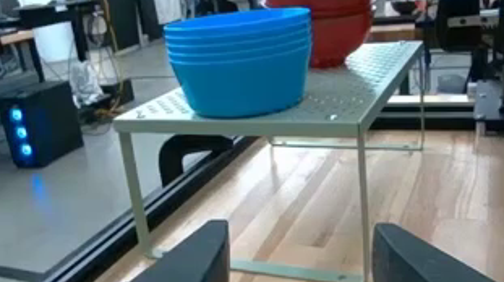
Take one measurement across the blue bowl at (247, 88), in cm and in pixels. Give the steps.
True size ≈ 9.8 cm
Opposite edges: (184, 92), (305, 76)
Apparent size = √((305 − 184)² + (92 − 76)²) = 122 px
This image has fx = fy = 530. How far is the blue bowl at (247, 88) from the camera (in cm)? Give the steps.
Distance from the camera = focal length × true size ÷ apparent size = 530 × 9.8 ÷ 122 = 42.6 cm
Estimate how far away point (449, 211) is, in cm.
51.6
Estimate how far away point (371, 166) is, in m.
0.657
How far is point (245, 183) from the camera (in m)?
0.654
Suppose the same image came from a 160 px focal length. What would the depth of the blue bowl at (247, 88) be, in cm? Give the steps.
Distance from the camera = focal length × true size ÷ apparent size = 160 × 9.8 ÷ 122 = 12.9 cm
